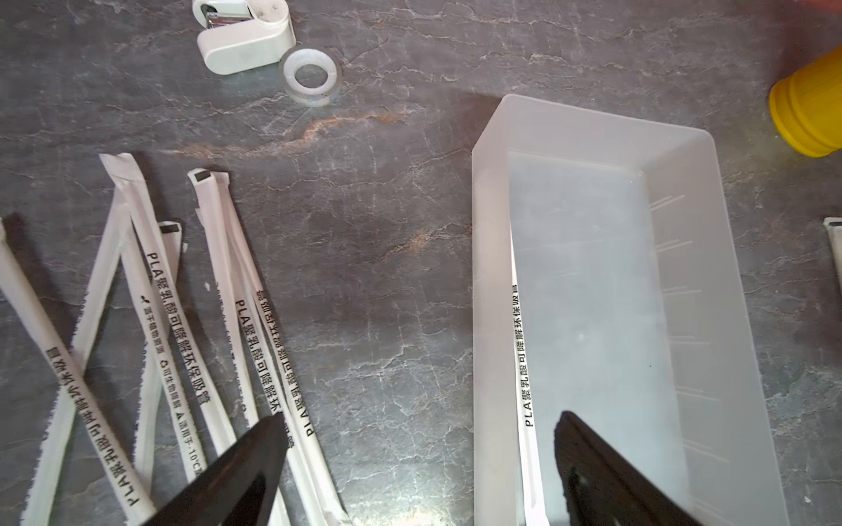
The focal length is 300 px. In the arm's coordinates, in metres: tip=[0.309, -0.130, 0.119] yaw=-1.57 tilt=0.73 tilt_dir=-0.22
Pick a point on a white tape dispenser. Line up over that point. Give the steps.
White tape dispenser: pixel (247, 37)
Spot straight below the gripper: (387, 382)
Error right in the picture ≈ -0.104 m
Error up in the picture ≈ 0.218 m
Picture right, in the arm's axes = (cos(yaw), sin(yaw)) = (cos(-1.57), sin(-1.57)) = (0.001, -1.000)
Picture up, in the arm's axes = (-sin(yaw), cos(yaw)) = (1.000, 0.001)
Move = error right × picture right + error up × picture up = -0.104 × (0.001, -1.000) + 0.218 × (1.000, 0.001) = (0.218, 0.104) m
Goal = tip + move = (0.309, -0.130) + (0.218, 0.104) = (0.527, -0.026) m
Length of the move = √(0.218² + 0.104²) = 0.242 m
Already lined up (within 0.02 m)? 0.242 ≥ 0.02, so no
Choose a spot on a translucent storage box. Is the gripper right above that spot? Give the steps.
Translucent storage box: pixel (603, 187)
Spot straight below the gripper: (387, 382)
Error right in the picture ≈ 0.188 m
Error up in the picture ≈ 0.147 m
Picture right, in the arm's axes = (cos(yaw), sin(yaw)) = (cos(-1.57), sin(-1.57)) = (0.001, -1.000)
Picture up, in the arm's axes = (-sin(yaw), cos(yaw)) = (1.000, 0.001)
Move = error right × picture right + error up × picture up = 0.188 × (0.001, -1.000) + 0.147 × (1.000, 0.001) = (0.147, -0.188) m
Goal = tip + move = (0.309, -0.130) + (0.147, -0.188) = (0.456, -0.318) m
Length of the move = √(0.147² + (-0.188)²) = 0.239 m
Lined up (within 0.02 m)? 0.239 ≥ 0.02, so no
